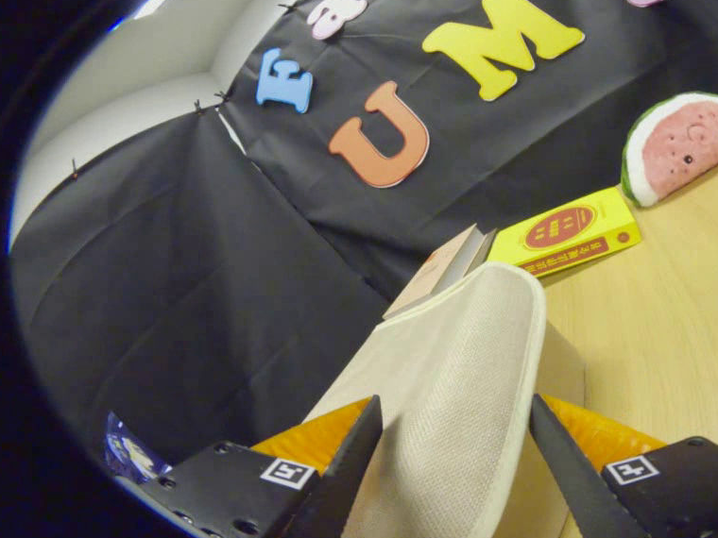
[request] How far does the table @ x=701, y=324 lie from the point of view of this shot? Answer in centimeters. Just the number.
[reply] 12.2
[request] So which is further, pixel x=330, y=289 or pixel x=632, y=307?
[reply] pixel x=330, y=289
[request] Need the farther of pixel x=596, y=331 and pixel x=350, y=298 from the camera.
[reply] pixel x=350, y=298
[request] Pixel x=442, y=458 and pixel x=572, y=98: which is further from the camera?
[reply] pixel x=572, y=98
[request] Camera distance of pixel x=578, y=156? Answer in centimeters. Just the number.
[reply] 55.2
